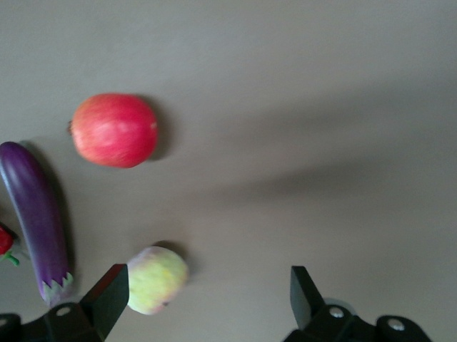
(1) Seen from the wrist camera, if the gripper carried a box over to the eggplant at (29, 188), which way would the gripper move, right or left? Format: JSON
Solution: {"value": "left"}
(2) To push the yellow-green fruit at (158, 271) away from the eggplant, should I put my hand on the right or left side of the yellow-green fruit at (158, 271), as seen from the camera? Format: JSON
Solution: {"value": "left"}
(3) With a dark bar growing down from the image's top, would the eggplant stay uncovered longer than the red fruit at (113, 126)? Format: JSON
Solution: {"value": "yes"}
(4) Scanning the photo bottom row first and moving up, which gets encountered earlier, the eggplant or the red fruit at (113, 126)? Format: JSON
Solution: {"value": "the eggplant"}
